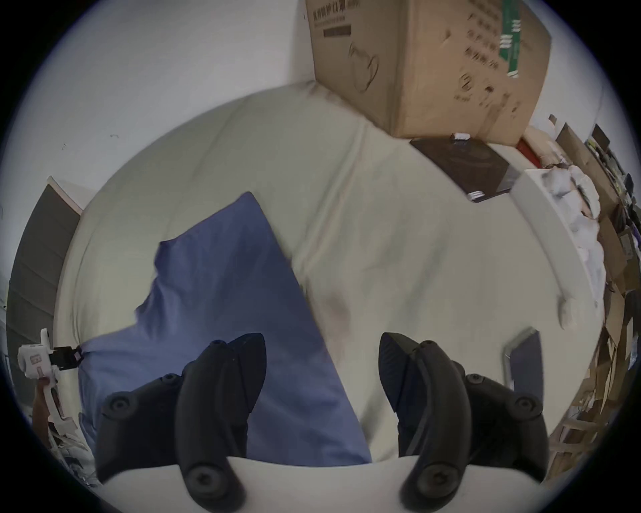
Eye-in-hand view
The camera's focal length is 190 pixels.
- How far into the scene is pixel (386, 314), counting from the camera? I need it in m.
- 0.156 m
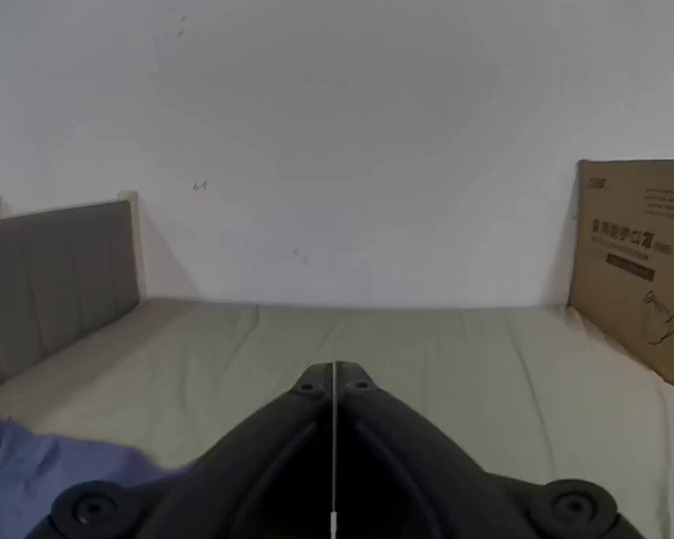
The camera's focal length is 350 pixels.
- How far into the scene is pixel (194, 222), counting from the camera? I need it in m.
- 1.096 m
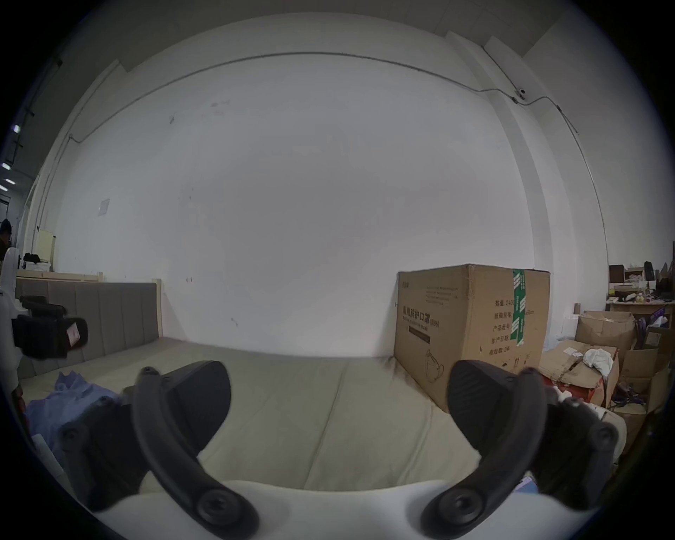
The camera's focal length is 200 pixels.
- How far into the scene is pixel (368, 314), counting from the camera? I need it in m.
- 1.088 m
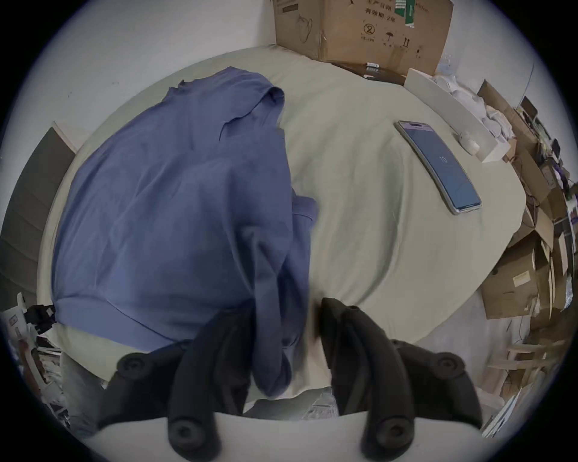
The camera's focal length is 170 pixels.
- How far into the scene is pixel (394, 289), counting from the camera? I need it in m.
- 0.110 m
